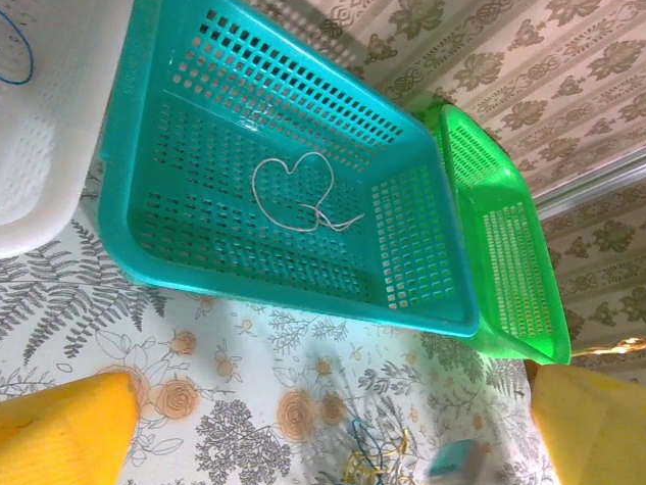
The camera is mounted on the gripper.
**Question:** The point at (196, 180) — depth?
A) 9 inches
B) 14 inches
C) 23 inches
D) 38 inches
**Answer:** B

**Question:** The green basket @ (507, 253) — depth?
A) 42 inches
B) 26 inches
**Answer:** B

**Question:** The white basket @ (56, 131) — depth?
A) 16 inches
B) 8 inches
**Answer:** B

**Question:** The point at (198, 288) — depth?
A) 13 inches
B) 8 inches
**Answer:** B

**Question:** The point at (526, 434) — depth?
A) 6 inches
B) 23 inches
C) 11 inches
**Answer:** B

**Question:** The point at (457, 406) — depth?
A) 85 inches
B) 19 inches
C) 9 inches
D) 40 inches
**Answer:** B

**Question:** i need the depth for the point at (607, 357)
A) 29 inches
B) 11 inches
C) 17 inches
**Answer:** A

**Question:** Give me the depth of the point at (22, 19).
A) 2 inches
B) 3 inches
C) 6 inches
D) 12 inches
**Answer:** D

